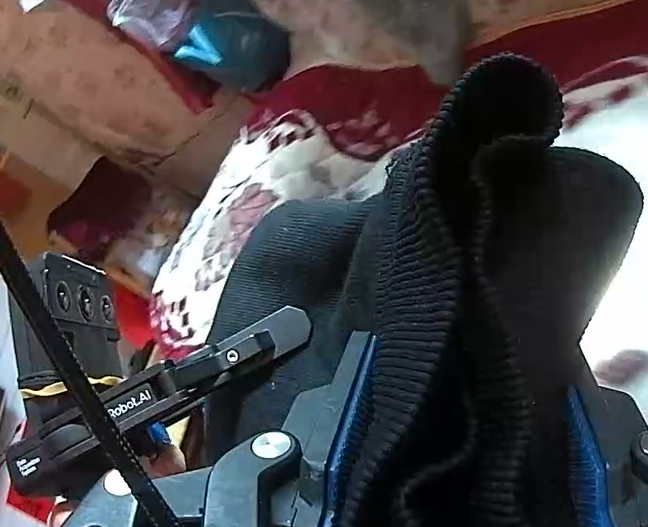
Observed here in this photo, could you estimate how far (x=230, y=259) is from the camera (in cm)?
67.9

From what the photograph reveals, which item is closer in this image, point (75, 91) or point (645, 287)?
point (645, 287)

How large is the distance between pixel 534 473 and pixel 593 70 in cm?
32.8

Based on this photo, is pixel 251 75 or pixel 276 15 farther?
pixel 251 75

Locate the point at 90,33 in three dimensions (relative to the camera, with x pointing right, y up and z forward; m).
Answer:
(-0.776, 0.672, 1.372)

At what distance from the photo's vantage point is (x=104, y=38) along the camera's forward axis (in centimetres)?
138.0

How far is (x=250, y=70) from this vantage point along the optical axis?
1186mm

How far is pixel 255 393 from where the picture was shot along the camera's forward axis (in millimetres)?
242

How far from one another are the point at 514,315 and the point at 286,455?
4.9 centimetres

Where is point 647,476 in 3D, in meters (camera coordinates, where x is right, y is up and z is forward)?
(0.048, -0.036, 0.064)

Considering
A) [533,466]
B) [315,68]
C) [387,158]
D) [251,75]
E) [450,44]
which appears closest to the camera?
[533,466]

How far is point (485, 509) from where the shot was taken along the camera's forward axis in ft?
0.277

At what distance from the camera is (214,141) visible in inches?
63.28

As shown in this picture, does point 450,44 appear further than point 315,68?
No

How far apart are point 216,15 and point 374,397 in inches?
45.80

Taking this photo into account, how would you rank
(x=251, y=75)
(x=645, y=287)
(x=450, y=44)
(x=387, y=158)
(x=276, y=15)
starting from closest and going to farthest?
(x=645, y=287) < (x=450, y=44) < (x=387, y=158) < (x=276, y=15) < (x=251, y=75)

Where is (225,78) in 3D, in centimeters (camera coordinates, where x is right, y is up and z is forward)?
(-25.7, 43.7, 118.0)

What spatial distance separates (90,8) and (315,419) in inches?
55.94

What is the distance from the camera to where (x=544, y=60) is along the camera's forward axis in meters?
0.383

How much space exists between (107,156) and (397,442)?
70.43 inches

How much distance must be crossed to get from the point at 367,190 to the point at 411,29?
195 millimetres

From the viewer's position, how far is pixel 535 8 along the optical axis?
0.400m

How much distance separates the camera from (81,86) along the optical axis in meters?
1.577
